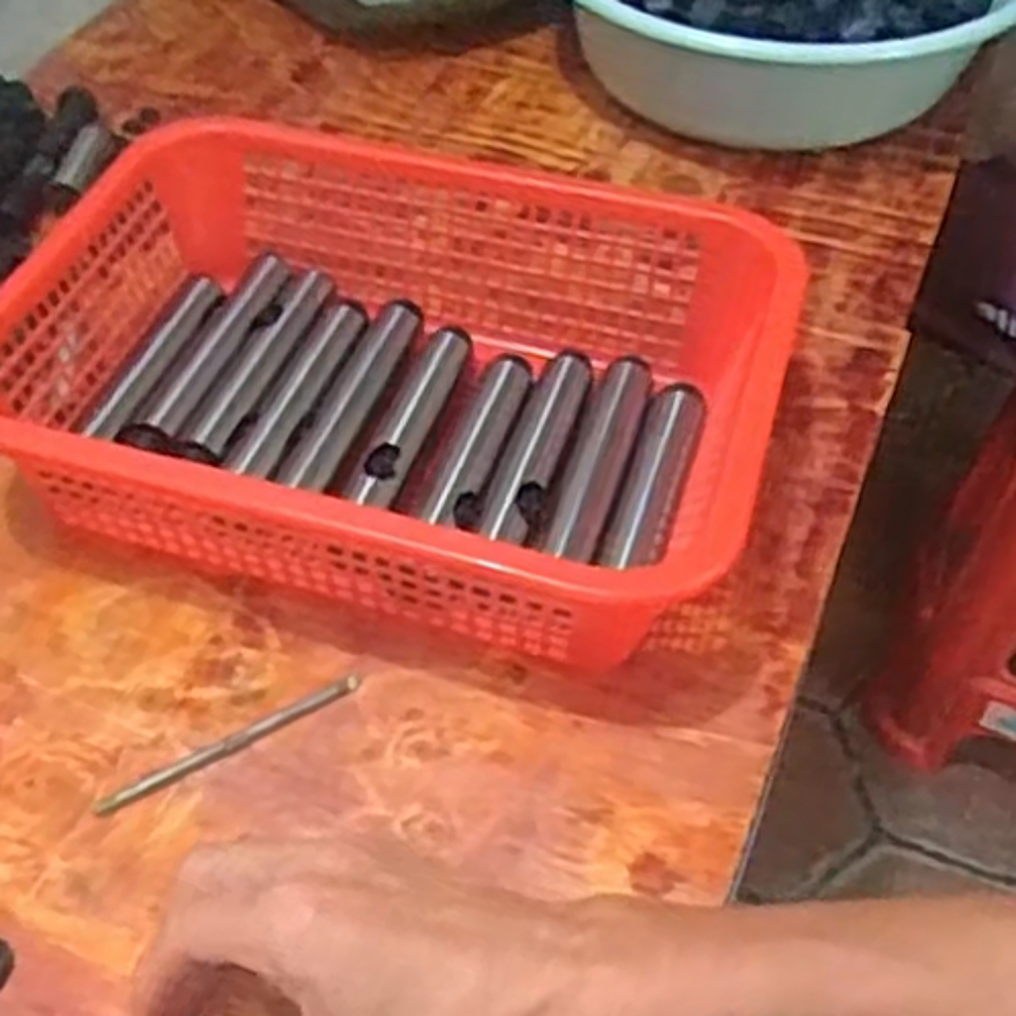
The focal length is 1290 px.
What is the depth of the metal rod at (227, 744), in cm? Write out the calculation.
Opposite edges: (92, 811), (361, 680)
Actual size: about 12.0 cm
Apparent size = sqrt((361 - 92)^2 + (811 - 680)^2) = 299 px
Distance = focal length * actual size / apparent size = 1290 * 12.0 / 299 = 51.8 cm
